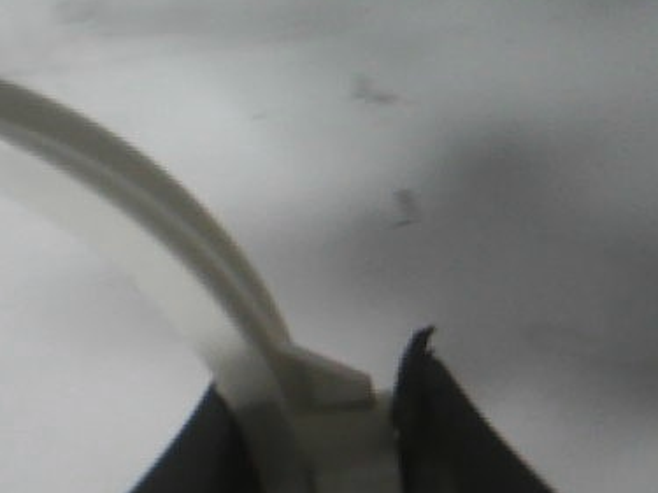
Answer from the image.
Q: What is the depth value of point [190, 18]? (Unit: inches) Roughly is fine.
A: I'd say 7 inches.
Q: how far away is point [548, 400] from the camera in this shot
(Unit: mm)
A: Around 199 millimeters.
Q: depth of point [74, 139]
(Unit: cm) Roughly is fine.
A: Somewhere near 10 centimeters.
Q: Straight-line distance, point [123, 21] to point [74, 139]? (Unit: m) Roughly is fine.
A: About 0.09 meters.
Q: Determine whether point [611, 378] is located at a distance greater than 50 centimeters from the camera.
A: no
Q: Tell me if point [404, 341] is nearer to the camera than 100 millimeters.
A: no
